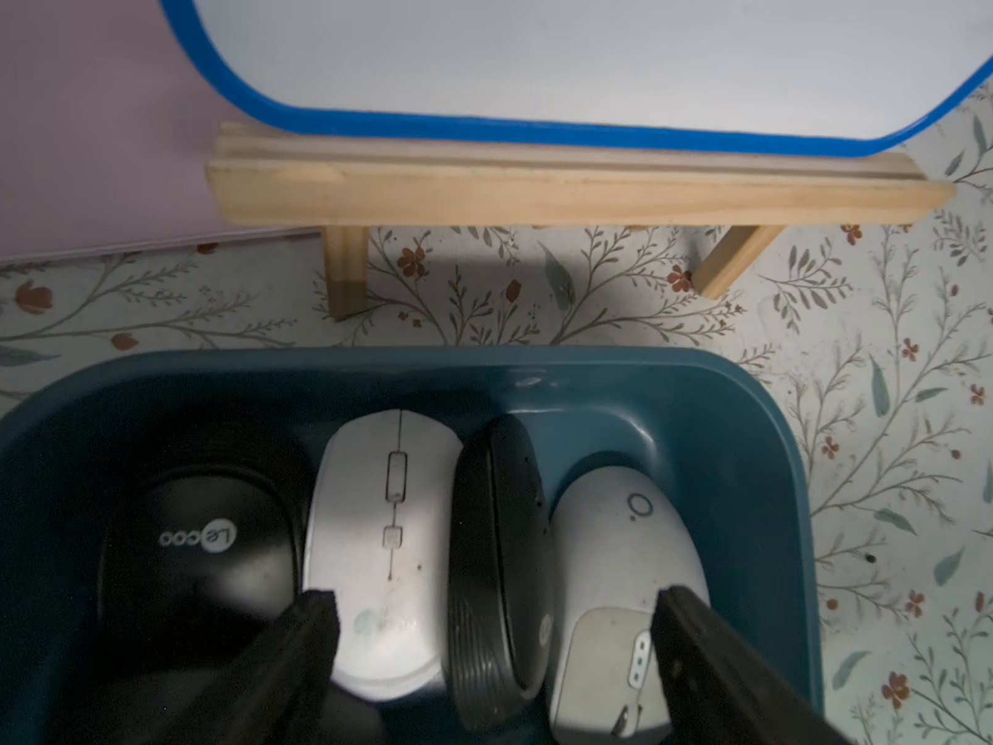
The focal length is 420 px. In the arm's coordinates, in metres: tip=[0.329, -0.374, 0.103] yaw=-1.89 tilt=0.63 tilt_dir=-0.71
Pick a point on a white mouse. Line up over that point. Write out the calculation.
White mouse: at (376, 544)
Spot straight below the gripper: (454, 553)
Error right in the picture ≈ -0.025 m
Error up in the picture ≈ 0.001 m
Picture right, in the arm's axes = (cos(yaw), sin(yaw)) = (cos(-1.89), sin(-1.89)) = (-0.314, -0.949)
Picture up, in the arm's axes = (-sin(yaw), cos(yaw)) = (0.949, -0.314)
Move = error right × picture right + error up × picture up = -0.025 × (-0.314, -0.949) + 0.001 × (0.949, -0.314) = (0.009, 0.023) m
Target = tip + move = (0.329, -0.374) + (0.009, 0.023) = (0.338, -0.351) m
Distance to move = √(0.009² + 0.023²) = 0.025 m
Lined up to begin with (within 0.02 m)? 0.025 ≥ 0.02, so no
